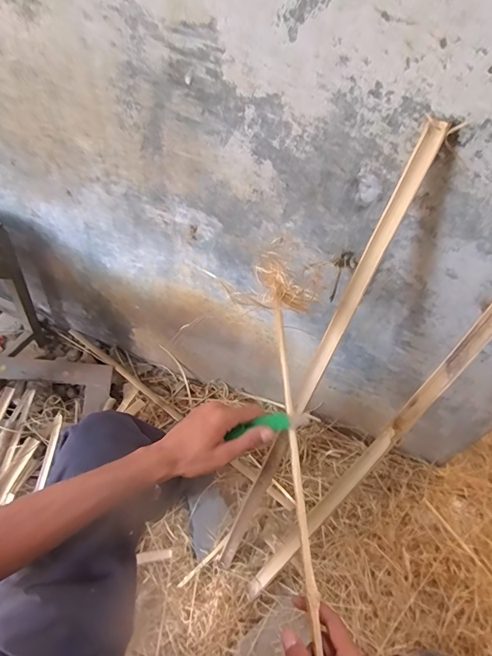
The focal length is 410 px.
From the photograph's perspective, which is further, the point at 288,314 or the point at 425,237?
the point at 288,314

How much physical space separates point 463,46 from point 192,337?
74.1cm

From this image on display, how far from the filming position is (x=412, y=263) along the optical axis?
68.5 centimetres

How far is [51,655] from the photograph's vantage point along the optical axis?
408 millimetres

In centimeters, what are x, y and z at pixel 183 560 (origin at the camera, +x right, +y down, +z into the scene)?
(-14.1, 52.6, 85.7)

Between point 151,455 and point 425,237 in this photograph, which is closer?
point 151,455

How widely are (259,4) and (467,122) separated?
11.04 inches

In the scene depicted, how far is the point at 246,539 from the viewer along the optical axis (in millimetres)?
890

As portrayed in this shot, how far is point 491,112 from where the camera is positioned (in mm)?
518

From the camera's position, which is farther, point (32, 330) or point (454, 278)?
point (32, 330)

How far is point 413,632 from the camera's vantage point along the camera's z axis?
0.765 m

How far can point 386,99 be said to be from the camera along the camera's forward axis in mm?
546

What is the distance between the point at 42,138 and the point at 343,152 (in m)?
0.537

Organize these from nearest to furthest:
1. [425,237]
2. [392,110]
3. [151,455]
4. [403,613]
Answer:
[151,455], [392,110], [425,237], [403,613]

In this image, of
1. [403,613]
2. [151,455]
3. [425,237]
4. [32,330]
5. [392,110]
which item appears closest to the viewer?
[151,455]

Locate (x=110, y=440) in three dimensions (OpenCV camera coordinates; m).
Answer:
(-0.176, 0.146, 0.502)

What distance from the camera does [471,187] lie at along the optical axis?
57.9 cm

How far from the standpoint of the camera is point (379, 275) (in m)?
0.721

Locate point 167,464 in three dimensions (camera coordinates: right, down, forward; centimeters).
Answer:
(-9.4, 16.4, 46.7)

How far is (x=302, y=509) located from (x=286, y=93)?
0.528m

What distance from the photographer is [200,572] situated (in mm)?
836

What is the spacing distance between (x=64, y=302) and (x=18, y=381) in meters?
0.252

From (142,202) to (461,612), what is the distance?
103.5 cm
